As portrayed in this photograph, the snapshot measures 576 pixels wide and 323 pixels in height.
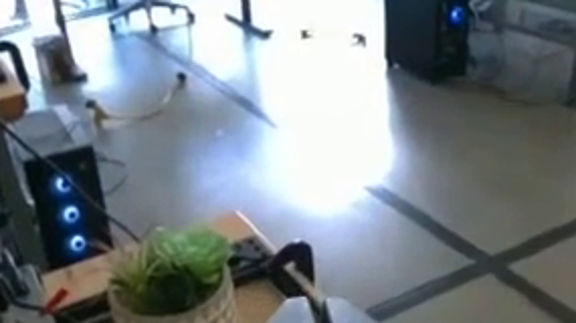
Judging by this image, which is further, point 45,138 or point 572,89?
point 572,89

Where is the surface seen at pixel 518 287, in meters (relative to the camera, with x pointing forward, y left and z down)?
(2.245, -0.783, 0.432)

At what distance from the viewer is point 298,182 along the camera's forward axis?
10.074 ft

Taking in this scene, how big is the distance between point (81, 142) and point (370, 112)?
1793 millimetres

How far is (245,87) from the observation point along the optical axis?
4291 mm

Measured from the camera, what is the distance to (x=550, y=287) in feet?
7.329

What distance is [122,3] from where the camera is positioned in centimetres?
569.5

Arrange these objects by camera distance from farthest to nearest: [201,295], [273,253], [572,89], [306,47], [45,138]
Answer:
[306,47], [572,89], [45,138], [273,253], [201,295]

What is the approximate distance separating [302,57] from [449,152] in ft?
5.897

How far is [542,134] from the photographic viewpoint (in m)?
3.335

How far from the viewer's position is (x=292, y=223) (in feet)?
8.994

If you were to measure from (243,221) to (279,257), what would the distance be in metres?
0.156

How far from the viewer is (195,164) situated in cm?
334.4

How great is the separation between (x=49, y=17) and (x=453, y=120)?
339.5 cm

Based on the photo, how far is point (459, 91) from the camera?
3.922 m

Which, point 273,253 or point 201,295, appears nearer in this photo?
point 201,295

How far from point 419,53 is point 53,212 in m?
2.880

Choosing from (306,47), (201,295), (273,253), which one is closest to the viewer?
(201,295)

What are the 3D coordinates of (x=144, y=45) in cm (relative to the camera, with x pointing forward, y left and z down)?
(525.2, 113.3, -90.2)

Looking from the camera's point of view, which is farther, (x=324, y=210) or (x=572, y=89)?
(x=572, y=89)

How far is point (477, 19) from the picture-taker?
4.391m

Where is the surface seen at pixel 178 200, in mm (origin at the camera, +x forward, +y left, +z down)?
(3012, 503, 184)

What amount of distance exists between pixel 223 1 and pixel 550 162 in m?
3.758
